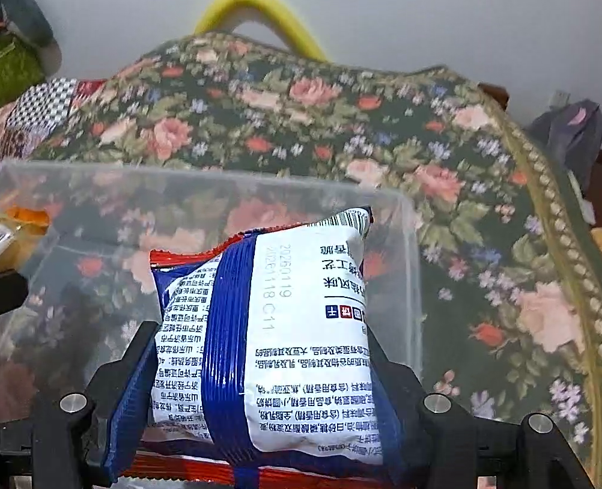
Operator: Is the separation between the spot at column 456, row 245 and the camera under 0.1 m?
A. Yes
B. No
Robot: B.
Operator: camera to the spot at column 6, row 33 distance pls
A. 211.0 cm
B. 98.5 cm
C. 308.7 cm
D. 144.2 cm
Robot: B.
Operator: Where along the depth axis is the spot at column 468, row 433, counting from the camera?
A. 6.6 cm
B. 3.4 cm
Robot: A.
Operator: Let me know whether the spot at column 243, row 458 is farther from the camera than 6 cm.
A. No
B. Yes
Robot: B.
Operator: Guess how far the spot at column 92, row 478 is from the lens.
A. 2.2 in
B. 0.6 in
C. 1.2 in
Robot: A.
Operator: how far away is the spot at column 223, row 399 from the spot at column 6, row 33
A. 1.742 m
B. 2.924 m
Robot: A.
